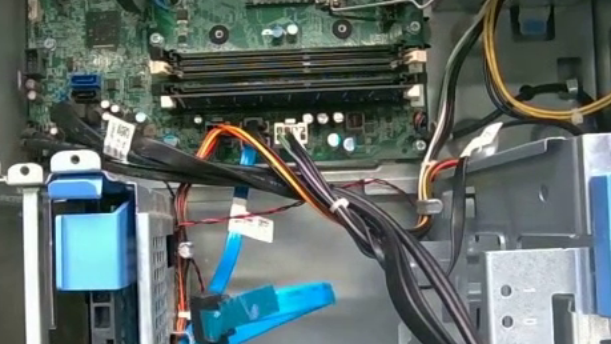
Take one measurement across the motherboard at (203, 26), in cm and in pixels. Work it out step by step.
True span ≈ 24.4 cm
Edge pixels: (28, 26), (426, 26)
Span in the image = 426 − 28 = 398 px
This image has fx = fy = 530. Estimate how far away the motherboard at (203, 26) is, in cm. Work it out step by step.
Depth = focal length × true span ÷ span in the image = 530 × 24.4 ÷ 398 = 32.5 cm
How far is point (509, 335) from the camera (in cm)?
17.0
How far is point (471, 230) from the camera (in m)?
0.255
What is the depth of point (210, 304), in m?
0.240
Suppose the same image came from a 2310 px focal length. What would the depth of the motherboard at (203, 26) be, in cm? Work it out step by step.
Depth = focal length × true span ÷ span in the image = 2310 × 24.4 ÷ 398 = 141.6 cm
